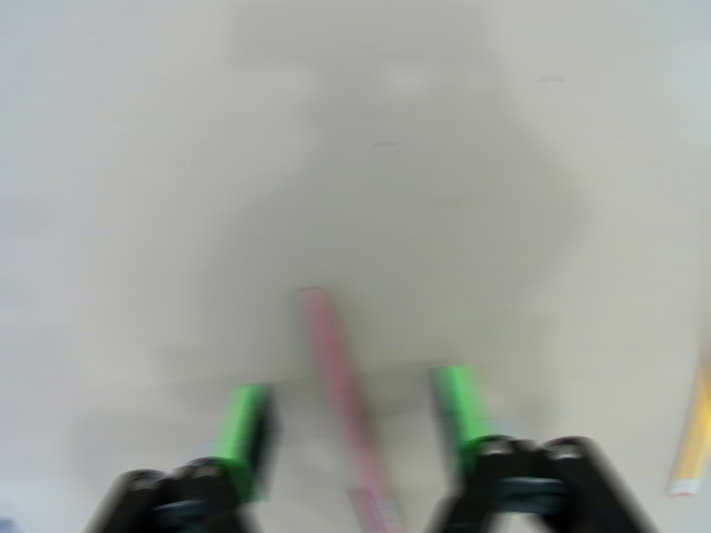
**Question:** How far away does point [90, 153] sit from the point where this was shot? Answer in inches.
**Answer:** 5.2

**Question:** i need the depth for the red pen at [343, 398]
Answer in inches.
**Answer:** 6.1

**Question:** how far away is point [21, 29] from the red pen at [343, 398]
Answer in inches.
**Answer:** 7.6

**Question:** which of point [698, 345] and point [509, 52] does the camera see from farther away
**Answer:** point [698, 345]

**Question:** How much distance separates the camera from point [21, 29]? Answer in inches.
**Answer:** 4.5

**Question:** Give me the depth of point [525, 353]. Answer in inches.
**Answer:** 6.0

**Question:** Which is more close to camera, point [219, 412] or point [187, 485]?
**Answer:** point [187, 485]

